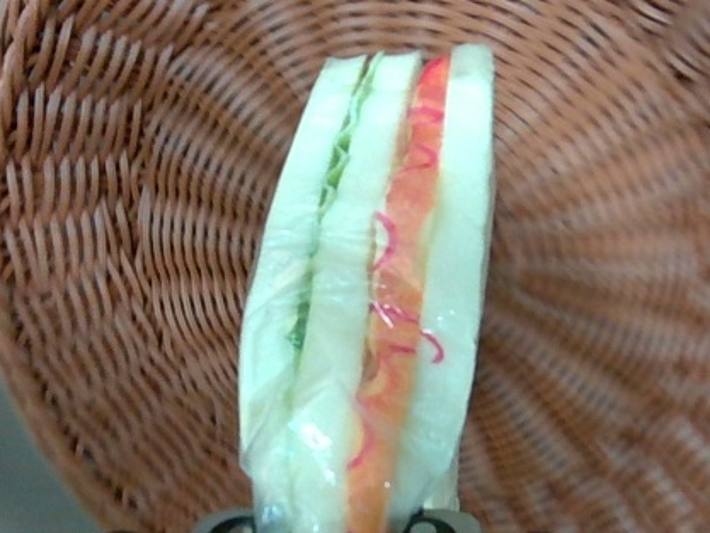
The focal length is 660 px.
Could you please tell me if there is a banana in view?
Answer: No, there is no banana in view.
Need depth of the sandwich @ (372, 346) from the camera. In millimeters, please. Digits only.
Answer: 138
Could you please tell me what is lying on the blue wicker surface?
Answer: The wicker surface is actually brown, and a wrapped sandwich is on it.
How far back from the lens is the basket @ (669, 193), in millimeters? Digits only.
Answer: 218
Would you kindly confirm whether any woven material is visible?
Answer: Yes, woven material is visible.
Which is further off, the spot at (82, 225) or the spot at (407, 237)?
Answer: spot at (82, 225)
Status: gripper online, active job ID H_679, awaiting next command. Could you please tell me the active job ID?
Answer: The active job ID is H_679.
